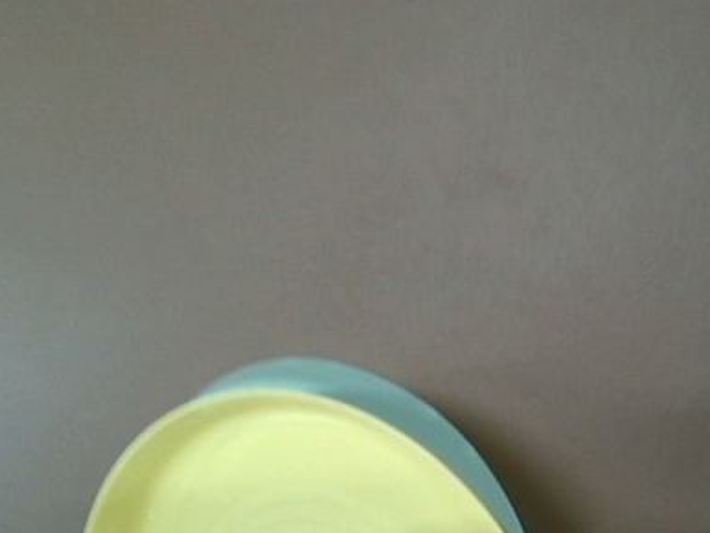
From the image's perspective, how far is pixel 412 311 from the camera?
9.53 inches

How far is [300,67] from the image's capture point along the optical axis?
268 millimetres

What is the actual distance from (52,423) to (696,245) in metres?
0.282

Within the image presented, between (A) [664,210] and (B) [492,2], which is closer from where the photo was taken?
(A) [664,210]

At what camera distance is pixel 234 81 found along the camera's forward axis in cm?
28.3

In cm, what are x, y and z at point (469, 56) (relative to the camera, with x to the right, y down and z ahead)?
(3.8, -6.8, 23.4)

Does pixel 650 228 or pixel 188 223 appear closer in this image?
pixel 650 228

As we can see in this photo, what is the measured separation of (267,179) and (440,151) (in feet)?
0.231

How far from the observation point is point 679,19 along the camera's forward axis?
201mm

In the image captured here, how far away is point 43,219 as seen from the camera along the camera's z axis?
33.7 cm

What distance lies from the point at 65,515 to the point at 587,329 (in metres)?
0.252

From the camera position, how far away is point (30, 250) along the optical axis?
34.1 centimetres

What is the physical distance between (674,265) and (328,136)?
0.127 m

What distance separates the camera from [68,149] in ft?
1.078

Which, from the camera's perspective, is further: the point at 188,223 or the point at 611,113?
the point at 188,223

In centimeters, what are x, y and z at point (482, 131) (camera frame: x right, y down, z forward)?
(4.1, -4.3, 23.1)

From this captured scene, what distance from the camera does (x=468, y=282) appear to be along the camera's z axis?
232mm
